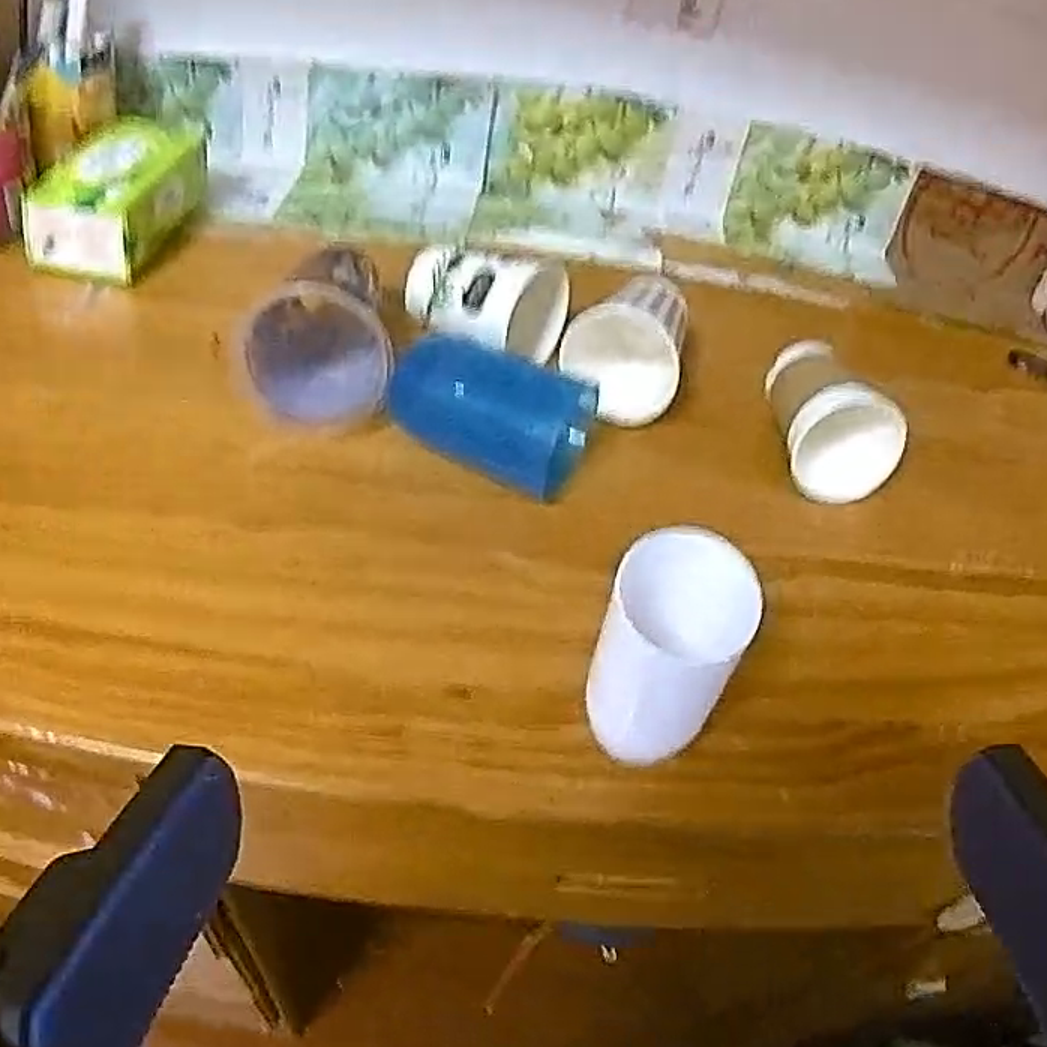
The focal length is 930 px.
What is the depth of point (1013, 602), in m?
0.511
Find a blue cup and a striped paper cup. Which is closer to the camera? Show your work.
Blue cup: at (491, 413), depth ≈ 46.8 cm
Striped paper cup: at (626, 356), depth ≈ 53.6 cm
Comparison: 46.8 < 53.6
Answer: blue cup
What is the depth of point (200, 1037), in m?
0.845
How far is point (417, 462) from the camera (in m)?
0.504
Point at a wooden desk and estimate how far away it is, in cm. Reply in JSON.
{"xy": [135, 578], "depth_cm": 41.1}
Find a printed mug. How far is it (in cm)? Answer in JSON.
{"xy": [488, 296], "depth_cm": 53.5}
